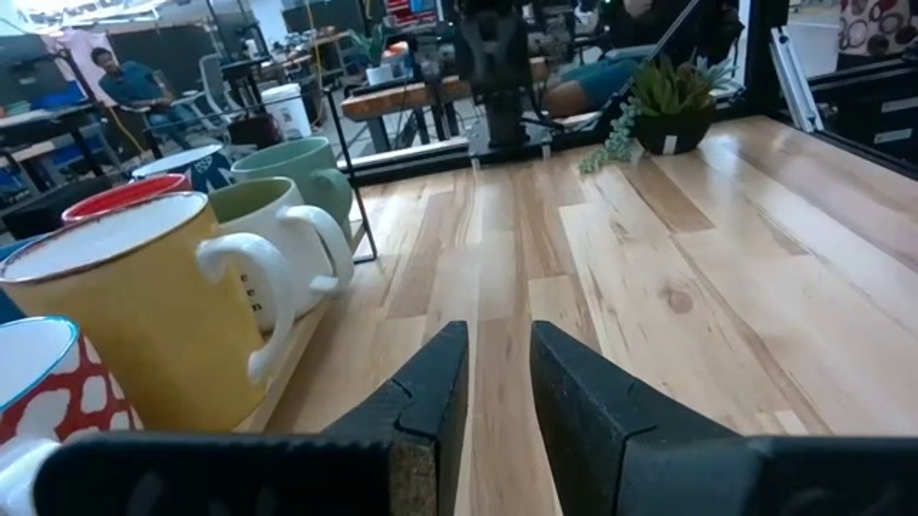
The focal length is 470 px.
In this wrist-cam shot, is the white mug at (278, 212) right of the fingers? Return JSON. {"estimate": false}
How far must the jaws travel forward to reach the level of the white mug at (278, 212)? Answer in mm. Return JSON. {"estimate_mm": 207}
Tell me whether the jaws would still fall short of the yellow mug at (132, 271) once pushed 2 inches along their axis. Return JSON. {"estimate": true}
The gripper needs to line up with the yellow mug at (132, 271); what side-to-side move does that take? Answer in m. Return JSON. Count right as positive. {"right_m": -0.157}
